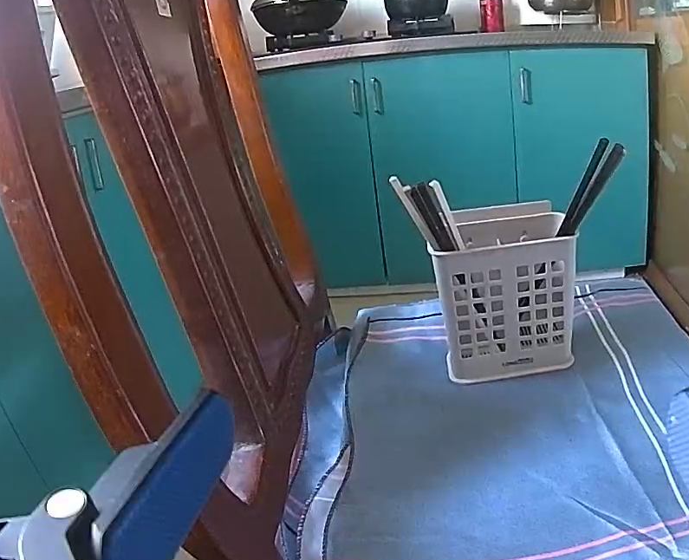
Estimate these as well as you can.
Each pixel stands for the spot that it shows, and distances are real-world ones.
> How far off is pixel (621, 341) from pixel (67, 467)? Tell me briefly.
Pixel (67, 467) and pixel (621, 341) sit about 868 mm from each other.
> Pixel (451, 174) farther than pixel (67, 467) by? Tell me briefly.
The extra depth of pixel (451, 174) over pixel (67, 467) is 757 mm.
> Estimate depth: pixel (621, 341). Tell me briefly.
The image puts pixel (621, 341) at a depth of 535 mm.
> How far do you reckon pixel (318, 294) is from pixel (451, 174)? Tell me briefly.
The distance of pixel (318, 294) from pixel (451, 174) is about 1031 mm.
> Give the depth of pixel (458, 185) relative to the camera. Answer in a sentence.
In this image, the depth of pixel (458, 185) is roughly 1552 mm.
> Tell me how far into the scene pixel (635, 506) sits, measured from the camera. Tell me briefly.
Measured from the camera, pixel (635, 506) is 342 mm away.
